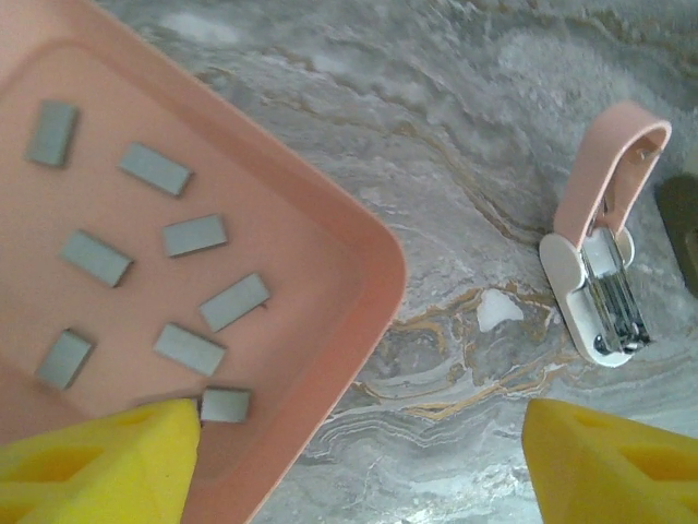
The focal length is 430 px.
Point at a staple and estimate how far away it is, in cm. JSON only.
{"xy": [225, 405], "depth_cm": 16.8}
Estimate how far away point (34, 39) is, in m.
0.175
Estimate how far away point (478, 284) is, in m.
0.192
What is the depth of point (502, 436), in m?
0.188
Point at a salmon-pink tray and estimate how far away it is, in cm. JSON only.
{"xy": [349, 273], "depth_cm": 18.2}
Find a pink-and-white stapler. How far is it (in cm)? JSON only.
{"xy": [605, 251], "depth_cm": 17.7}
